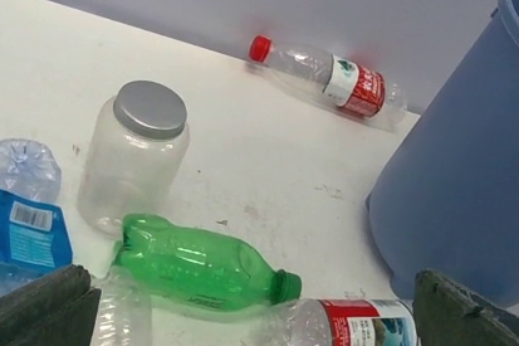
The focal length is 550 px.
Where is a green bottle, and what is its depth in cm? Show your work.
Pixel: (200, 267)
Opposite edges: (121, 245), (299, 295)
Size in the image = sqrt((299 - 121)^2 + (295 - 245)^2) = 185 px
Real size ≈ 15.4 cm
Distance = focal length * real size / size in the image = 550 * 15.4 / 185 = 45.8 cm
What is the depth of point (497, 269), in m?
0.488
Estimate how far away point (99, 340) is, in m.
0.358
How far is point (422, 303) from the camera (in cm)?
14.0
